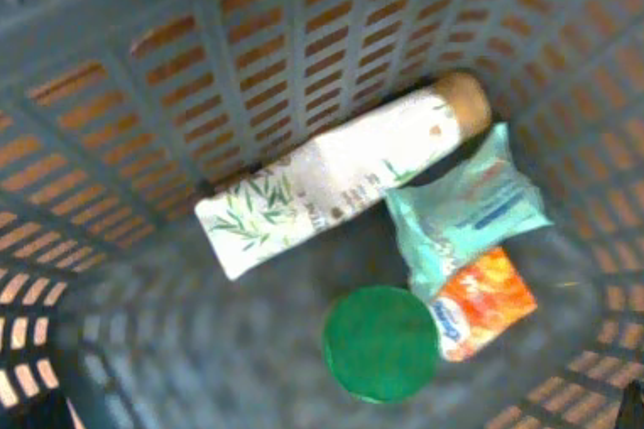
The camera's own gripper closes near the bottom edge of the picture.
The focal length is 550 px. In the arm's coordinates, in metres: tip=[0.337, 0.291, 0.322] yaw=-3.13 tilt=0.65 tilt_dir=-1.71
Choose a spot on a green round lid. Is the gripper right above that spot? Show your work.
Green round lid: pixel (379, 338)
Where the gripper would land: (299, 346)
Offset right in the image ≈ 0.043 m
Offset up in the image ≈ 0.009 m
Image right, in the arm's axes = (cos(yaw), sin(yaw)) = (cos(-3.13), sin(-3.13)) = (-1.000, -0.012)
Image up, in the arm's axes = (-sin(yaw), cos(yaw)) = (0.012, -1.000)
Move = offset right × image right + offset up × image up = 0.043 × (-1.000, -0.012) + 0.009 × (0.012, -1.000) = (-0.043, -0.010) m
Goal = tip + move = (0.337, 0.291) + (-0.043, -0.010) = (0.294, 0.281) m
Distance to move = √((-0.043)² + (-0.010)²) = 0.044 m
Lined up (within 0.02 m)? 0.044 ≥ 0.02, so no
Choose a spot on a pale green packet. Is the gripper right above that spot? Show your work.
Pale green packet: pixel (458, 213)
Where the gripper would land: (299, 346)
Offset right in the image ≈ 0.103 m
Offset up in the image ≈ 0.090 m
Image right, in the arm's axes = (cos(yaw), sin(yaw)) = (cos(-3.13), sin(-3.13)) = (-1.000, -0.012)
Image up, in the arm's axes = (-sin(yaw), cos(yaw)) = (0.012, -1.000)
Move = offset right × image right + offset up × image up = 0.103 × (-1.000, -0.012) + 0.090 × (0.012, -1.000) = (-0.102, -0.091) m
Goal = tip + move = (0.337, 0.291) + (-0.102, -0.091) = (0.235, 0.200) m
Distance to move = √((-0.102)² + (-0.091)²) = 0.137 m
Lined up (within 0.02 m)? 0.137 ≥ 0.02, so no
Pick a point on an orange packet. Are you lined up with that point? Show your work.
Orange packet: pixel (485, 299)
Where the gripper would land: (299, 346)
Offset right in the image ≈ 0.125 m
Offset up in the image ≈ 0.034 m
Image right, in the arm's axes = (cos(yaw), sin(yaw)) = (cos(-3.13), sin(-3.13)) = (-1.000, -0.012)
Image up, in the arm's axes = (-sin(yaw), cos(yaw)) = (0.012, -1.000)
Move = offset right × image right + offset up × image up = 0.125 × (-1.000, -0.012) + 0.034 × (0.012, -1.000) = (-0.125, -0.036) m
Goal = tip + move = (0.337, 0.291) + (-0.125, -0.036) = (0.212, 0.255) m
Distance to move = √((-0.125)² + (-0.036)²) = 0.130 m
Lined up (within 0.02 m)? 0.130 ≥ 0.02, so no
